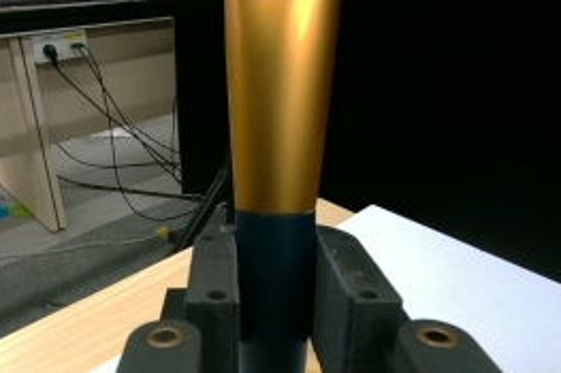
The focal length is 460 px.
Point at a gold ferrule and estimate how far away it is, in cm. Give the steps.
Pixel: (280, 7)
Edge pixels: (229, 94), (329, 94)
Size in the image = 329 - 229 = 100 px
Physical size ≈ 1.8 cm
Distance = focal length * physical size / size in the image = 460 * 1.8 / 100 = 8.3 cm
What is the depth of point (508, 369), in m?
0.34
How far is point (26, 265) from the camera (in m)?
1.63
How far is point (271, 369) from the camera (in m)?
0.10
